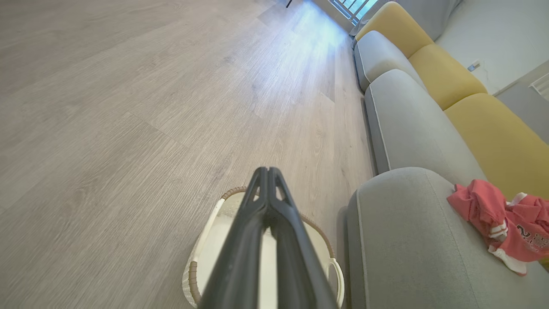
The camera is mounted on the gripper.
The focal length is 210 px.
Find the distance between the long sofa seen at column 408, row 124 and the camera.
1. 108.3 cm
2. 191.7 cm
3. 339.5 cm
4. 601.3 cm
1
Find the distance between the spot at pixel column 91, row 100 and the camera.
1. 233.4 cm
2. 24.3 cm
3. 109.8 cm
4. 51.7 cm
4
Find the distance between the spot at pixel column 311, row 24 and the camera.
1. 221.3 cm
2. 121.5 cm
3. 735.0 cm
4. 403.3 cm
1
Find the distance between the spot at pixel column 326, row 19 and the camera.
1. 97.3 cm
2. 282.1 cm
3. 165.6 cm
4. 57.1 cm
2
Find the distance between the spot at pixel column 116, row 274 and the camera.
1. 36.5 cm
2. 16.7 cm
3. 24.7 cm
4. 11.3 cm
1
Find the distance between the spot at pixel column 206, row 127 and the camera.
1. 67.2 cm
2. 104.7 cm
1
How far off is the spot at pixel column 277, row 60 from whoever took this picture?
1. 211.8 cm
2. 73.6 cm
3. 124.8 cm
3
